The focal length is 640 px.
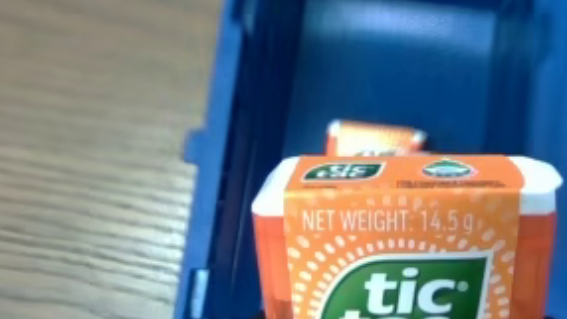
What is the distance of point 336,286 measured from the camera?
0.076 meters

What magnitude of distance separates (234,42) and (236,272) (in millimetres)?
75

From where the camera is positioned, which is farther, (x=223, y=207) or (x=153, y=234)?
(x=153, y=234)

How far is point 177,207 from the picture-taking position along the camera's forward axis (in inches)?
11.13

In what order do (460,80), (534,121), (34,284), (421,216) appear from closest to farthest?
(421,216), (534,121), (460,80), (34,284)

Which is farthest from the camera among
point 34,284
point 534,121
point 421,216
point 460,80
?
point 34,284

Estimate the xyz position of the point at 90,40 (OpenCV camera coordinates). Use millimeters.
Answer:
(-83, -53, 296)

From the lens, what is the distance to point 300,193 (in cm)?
7.3

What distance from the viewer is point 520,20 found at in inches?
8.48

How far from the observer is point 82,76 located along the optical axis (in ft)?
0.969

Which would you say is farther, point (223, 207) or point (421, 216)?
point (223, 207)

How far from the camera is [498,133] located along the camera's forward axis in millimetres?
230

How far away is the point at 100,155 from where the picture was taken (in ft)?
0.952

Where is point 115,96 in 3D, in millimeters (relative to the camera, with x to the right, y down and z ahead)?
(-70, -28, 292)

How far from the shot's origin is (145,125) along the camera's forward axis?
0.288 meters

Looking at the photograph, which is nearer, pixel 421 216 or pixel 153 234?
pixel 421 216

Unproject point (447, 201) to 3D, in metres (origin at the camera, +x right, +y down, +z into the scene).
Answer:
(0.018, 0.005, 0.070)

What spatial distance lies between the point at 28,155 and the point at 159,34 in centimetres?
7.5

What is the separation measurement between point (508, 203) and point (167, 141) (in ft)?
0.752

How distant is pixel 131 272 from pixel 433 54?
155 mm

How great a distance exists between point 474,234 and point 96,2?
10.27 inches

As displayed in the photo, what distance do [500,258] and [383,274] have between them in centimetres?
1.4

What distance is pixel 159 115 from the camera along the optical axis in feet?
0.945
